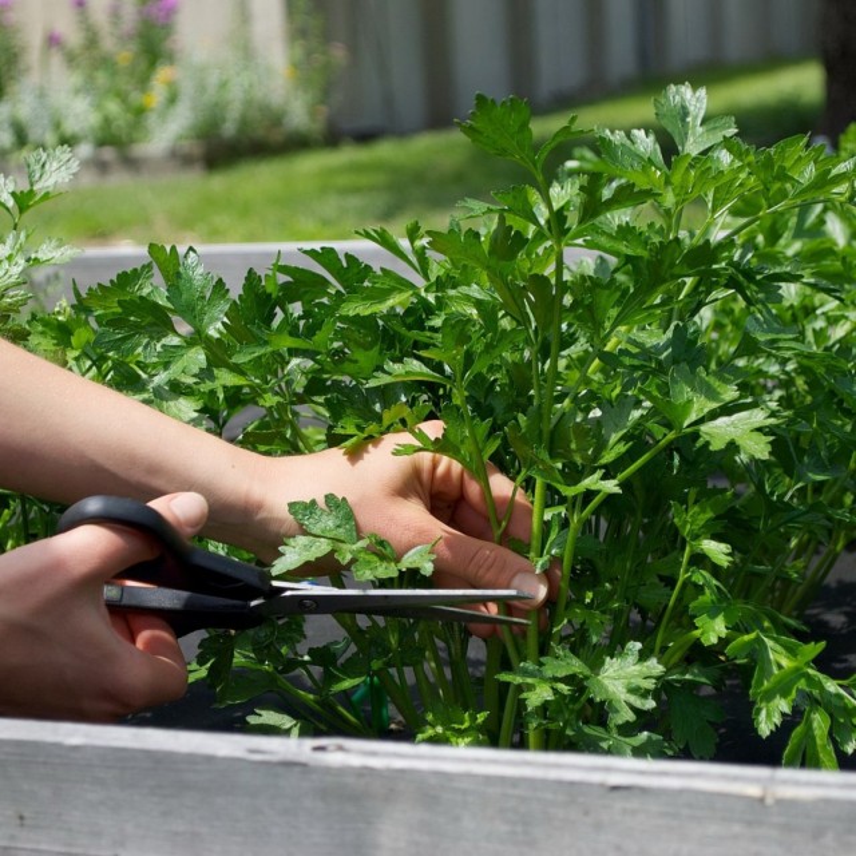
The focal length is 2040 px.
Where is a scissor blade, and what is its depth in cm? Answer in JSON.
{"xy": [376, 599], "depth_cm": 81.6}
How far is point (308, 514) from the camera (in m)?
0.79
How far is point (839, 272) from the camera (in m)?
0.97
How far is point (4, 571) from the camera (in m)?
0.79
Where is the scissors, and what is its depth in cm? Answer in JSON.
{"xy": [250, 585], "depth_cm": 82.4}
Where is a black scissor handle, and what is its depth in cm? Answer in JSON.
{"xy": [173, 555], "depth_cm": 81.5}
